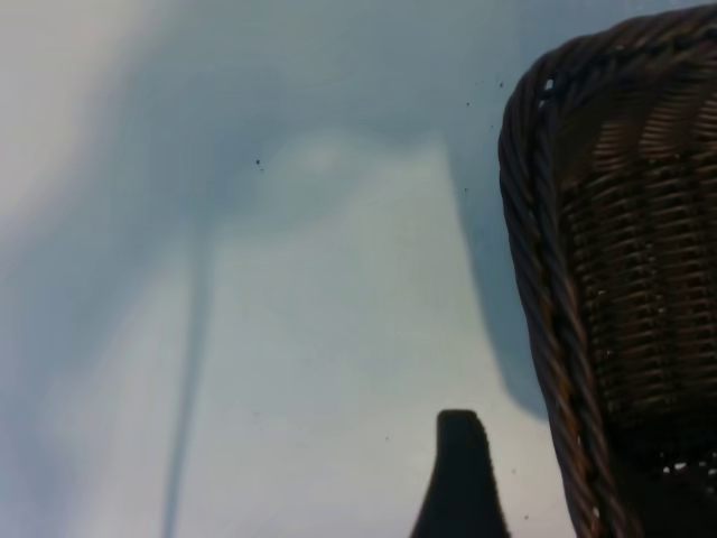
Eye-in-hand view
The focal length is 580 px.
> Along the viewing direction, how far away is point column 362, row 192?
approximately 32.4 cm
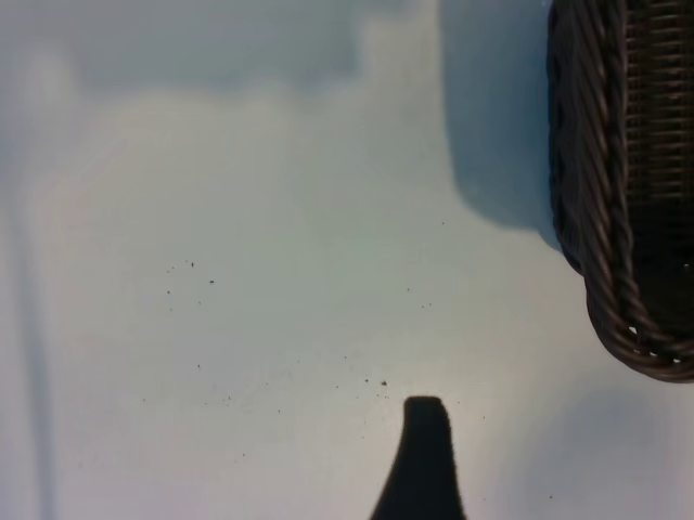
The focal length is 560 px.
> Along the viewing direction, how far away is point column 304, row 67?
approximately 29.8 cm
